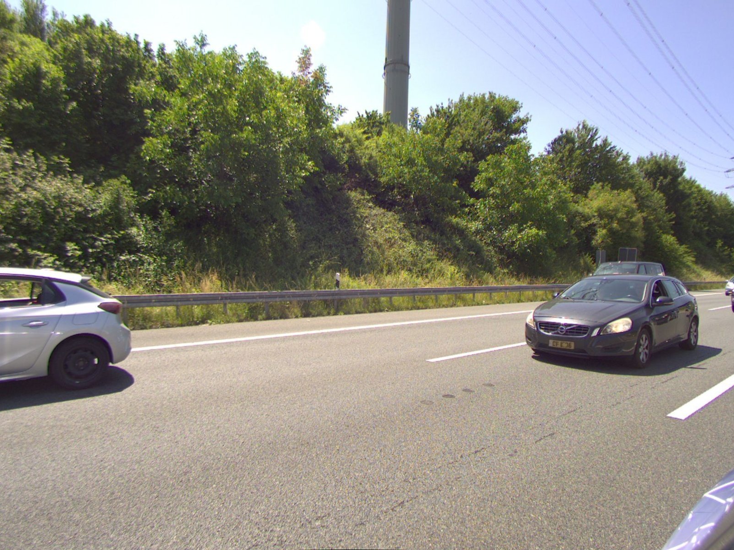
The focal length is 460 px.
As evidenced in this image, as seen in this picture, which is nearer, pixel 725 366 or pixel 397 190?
pixel 725 366

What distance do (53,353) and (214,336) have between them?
456cm

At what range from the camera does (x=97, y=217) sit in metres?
14.3

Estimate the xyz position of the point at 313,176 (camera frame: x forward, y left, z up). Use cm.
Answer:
(2350, 282, 492)

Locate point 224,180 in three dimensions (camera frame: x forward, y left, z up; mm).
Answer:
(19141, 6073, 3850)

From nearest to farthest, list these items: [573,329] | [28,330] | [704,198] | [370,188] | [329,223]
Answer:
[28,330] < [573,329] < [329,223] < [370,188] < [704,198]

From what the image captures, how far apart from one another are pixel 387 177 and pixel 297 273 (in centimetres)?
1171

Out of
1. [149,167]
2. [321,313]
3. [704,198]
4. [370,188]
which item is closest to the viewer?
[321,313]

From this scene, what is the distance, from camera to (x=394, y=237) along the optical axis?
2425 cm

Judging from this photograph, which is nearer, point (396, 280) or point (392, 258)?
point (396, 280)

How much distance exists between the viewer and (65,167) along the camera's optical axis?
1678cm

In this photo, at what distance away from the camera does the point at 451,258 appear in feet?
84.7

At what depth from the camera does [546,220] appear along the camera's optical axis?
30.9 meters

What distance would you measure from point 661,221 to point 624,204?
22.3 meters

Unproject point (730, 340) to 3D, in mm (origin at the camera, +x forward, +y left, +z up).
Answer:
(10130, -7866, -1371)

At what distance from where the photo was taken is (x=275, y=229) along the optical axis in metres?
21.0

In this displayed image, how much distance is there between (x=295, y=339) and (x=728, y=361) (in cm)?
766

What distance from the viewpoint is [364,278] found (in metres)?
19.4

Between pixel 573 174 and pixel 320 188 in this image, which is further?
pixel 573 174

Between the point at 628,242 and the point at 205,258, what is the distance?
1451 inches

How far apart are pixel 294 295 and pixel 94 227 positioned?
22.1ft

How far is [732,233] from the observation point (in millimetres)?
80367

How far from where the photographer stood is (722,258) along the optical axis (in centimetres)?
7184
